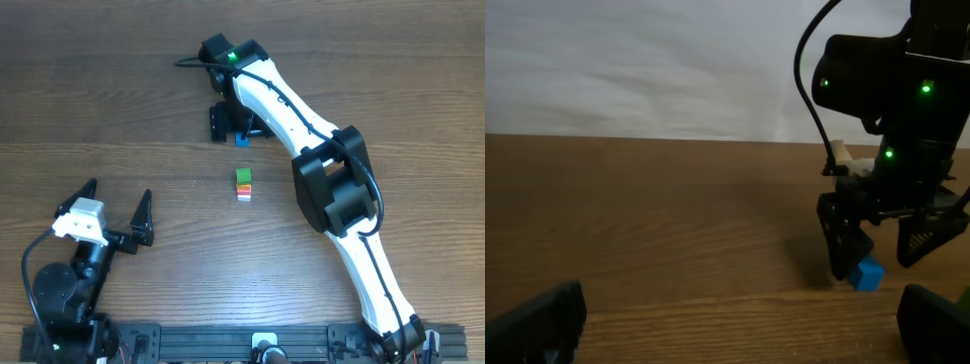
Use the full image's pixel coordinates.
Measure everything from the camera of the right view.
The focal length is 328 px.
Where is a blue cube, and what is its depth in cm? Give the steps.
Location: (865, 273)
Opposite edges: (854, 290), (880, 264)
Apparent size = √((880 − 854)² + (290 − 264)²) = 37 px
Actual size ≈ 3.9 cm
Depth = focal length × actual size / apparent size = 328 × 3.9 / 37 = 34.6 cm
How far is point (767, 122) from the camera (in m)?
0.66
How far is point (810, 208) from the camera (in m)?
0.48
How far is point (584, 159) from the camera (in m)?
0.52
